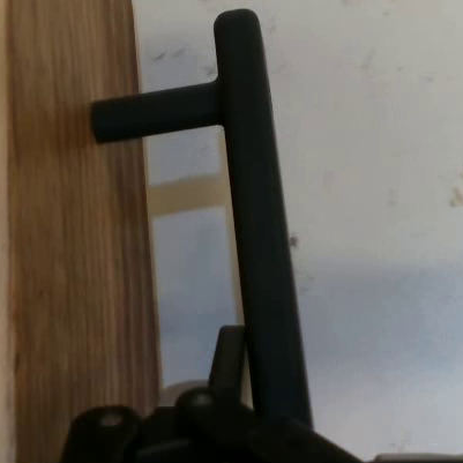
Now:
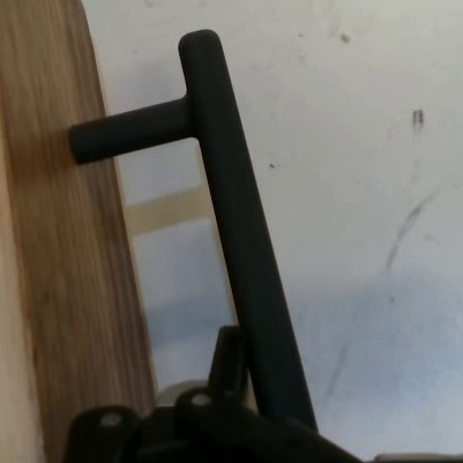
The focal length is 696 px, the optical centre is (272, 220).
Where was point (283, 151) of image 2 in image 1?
out of view
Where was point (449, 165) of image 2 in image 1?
out of view
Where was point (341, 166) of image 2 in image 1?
out of view
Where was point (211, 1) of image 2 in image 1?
out of view
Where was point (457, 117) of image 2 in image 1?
out of view
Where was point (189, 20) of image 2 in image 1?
out of view
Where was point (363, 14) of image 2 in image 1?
out of view
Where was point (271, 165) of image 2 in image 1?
out of view
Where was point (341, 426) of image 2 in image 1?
out of view
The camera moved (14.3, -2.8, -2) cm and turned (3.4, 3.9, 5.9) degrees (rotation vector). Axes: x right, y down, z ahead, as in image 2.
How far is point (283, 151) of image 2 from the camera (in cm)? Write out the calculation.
Match in image 1: out of view, so can't triangulate
Depth ~ 29.0 cm
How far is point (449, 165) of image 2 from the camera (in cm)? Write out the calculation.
Match in image 1: out of view, so can't triangulate
Depth ~ 27.7 cm
